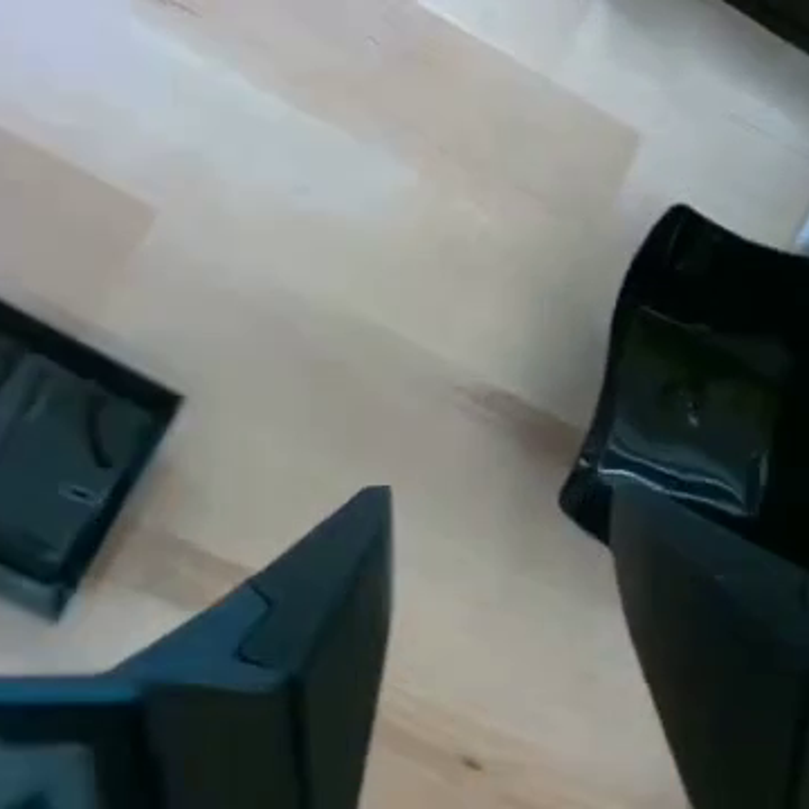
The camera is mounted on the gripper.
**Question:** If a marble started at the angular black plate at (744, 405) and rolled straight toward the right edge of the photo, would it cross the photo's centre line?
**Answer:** no

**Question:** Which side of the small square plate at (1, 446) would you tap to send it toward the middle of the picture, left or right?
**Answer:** left

